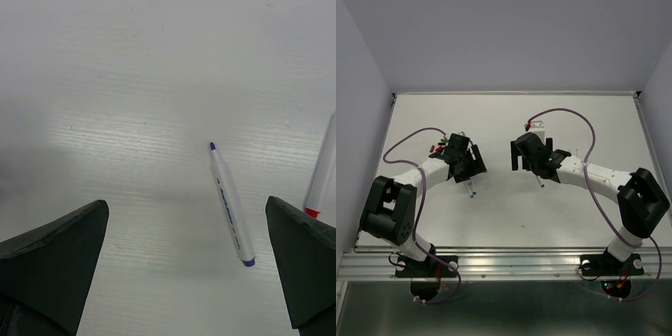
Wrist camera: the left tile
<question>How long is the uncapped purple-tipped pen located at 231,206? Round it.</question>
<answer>11 cm</answer>
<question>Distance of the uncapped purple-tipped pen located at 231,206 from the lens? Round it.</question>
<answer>24 cm</answer>
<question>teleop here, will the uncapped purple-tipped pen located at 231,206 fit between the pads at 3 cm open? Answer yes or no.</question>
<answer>Yes</answer>
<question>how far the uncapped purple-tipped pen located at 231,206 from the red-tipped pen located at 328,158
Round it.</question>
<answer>9 cm</answer>
